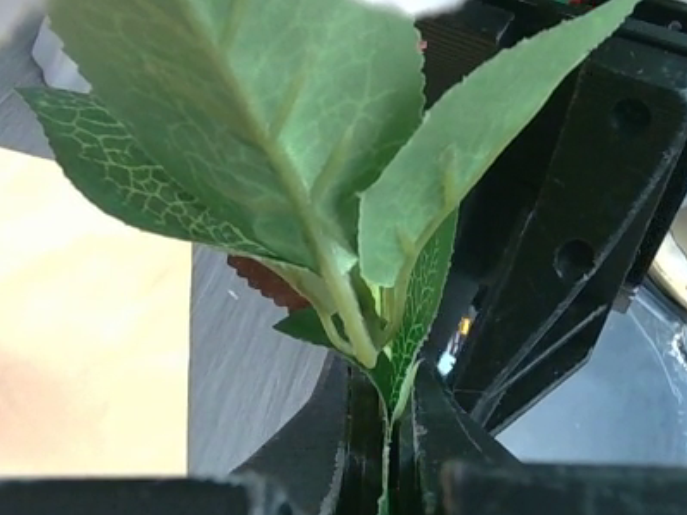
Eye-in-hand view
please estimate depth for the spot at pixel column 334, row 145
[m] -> 0.094
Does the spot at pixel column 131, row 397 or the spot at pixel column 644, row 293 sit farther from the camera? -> spot at pixel column 644, row 293
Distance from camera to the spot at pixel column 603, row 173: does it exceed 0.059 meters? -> Yes
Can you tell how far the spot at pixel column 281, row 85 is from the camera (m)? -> 0.086
